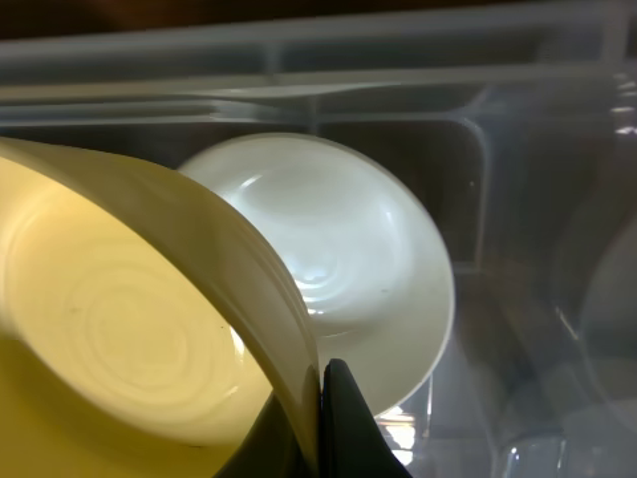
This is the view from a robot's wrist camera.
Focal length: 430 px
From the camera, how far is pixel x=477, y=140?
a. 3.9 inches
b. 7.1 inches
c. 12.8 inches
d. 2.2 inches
b. 7.1 inches
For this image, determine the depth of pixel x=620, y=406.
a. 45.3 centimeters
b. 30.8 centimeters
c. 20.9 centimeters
c. 20.9 centimeters
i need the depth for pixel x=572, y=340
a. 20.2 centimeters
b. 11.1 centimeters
a. 20.2 centimeters
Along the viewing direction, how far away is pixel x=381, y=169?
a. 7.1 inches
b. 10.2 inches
a. 7.1 inches
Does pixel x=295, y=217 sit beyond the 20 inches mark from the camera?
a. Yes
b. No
b. No
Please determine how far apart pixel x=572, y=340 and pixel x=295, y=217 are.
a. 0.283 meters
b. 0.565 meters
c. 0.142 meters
c. 0.142 meters
